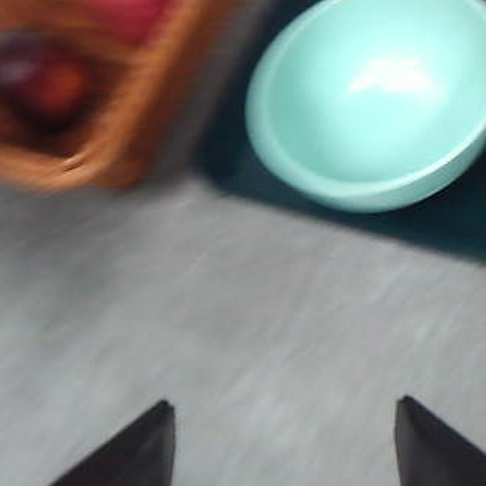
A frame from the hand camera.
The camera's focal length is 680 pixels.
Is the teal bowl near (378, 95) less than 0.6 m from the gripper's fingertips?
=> yes
